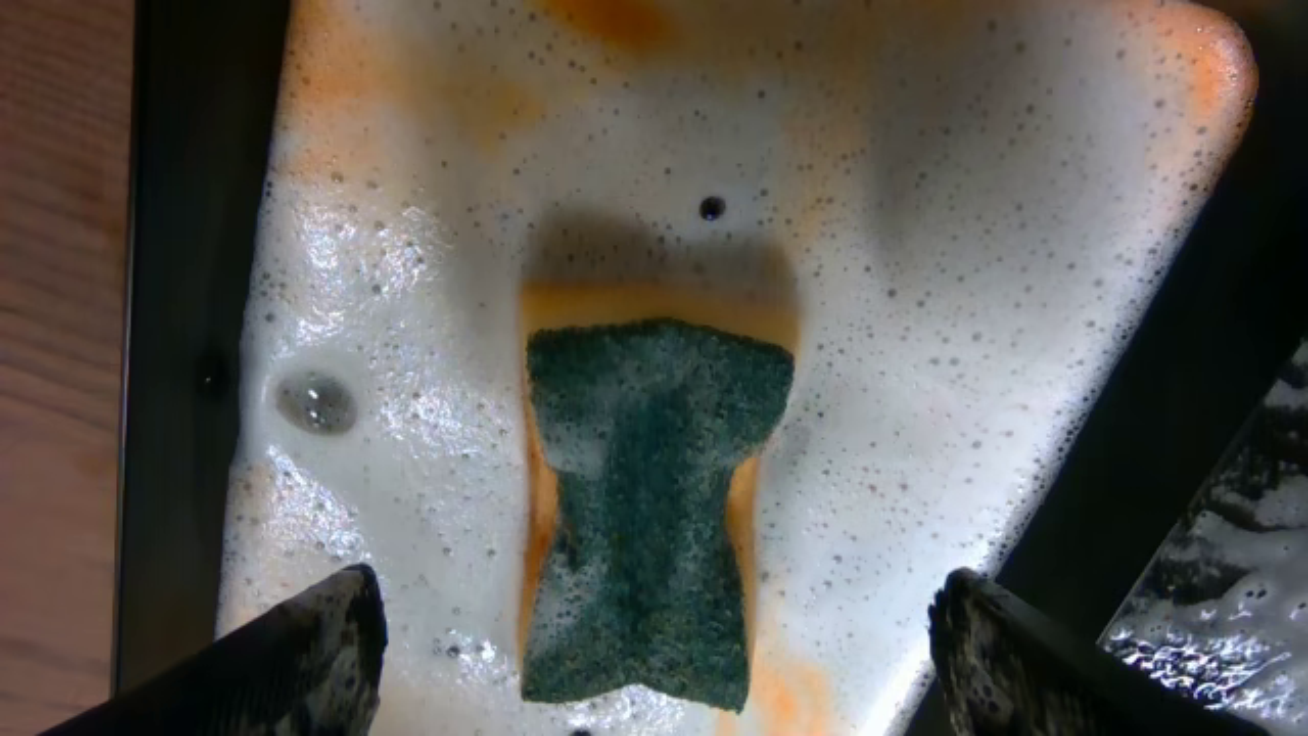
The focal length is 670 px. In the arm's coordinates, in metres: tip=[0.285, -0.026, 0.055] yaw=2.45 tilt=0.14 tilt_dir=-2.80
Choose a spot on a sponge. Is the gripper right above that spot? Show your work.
Sponge: at (650, 510)
Where the gripper would land: (640, 478)
Gap right in the picture ≈ 0.002 m
Gap up in the picture ≈ -0.007 m
Picture right, in the arm's axes = (cos(yaw), sin(yaw)) = (cos(2.45), sin(2.45)) = (-0.770, 0.638)
Picture up, in the arm's axes = (-sin(yaw), cos(yaw)) = (-0.638, -0.770)
Move = gap right × picture right + gap up × picture up = 0.002 × (-0.770, 0.638) + (-0.007) × (-0.638, -0.770) = (0.003, 0.007) m
Target = tip + move = (0.285, -0.026) + (0.003, 0.007) = (0.288, -0.019) m
Distance to move = √(0.003² + 0.007²) = 0.008 m
Lined up (within 0.02 m)? 0.008 < 0.02, so yes
